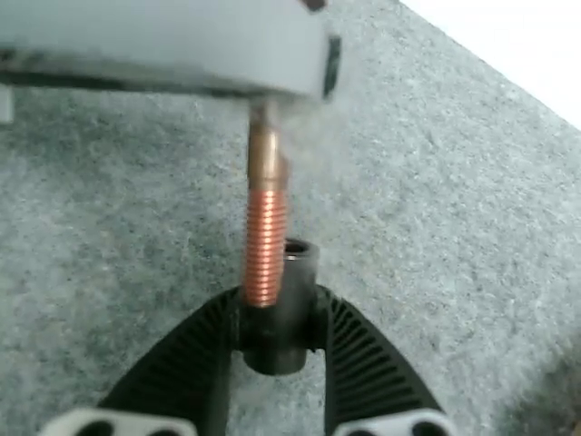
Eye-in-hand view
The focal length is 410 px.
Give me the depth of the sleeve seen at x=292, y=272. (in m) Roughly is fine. 0.11 metres
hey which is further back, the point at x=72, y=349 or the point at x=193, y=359 the point at x=72, y=349
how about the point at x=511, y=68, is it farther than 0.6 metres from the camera nope
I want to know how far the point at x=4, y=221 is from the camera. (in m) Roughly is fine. 0.18 metres
